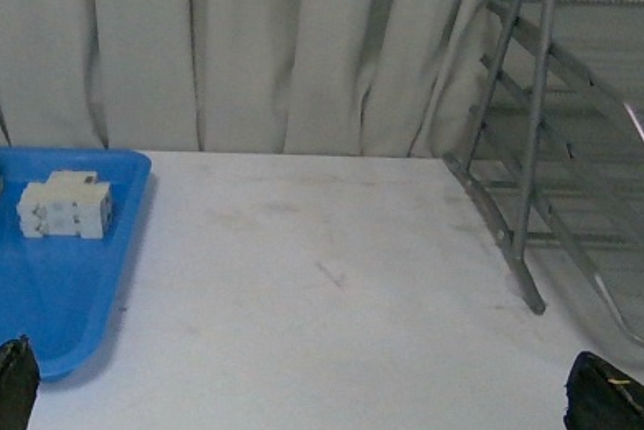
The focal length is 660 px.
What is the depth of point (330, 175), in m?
0.723
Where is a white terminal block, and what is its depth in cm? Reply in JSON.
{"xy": [70, 205], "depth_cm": 59.1}
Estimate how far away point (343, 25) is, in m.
0.658
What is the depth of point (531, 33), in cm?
55.7
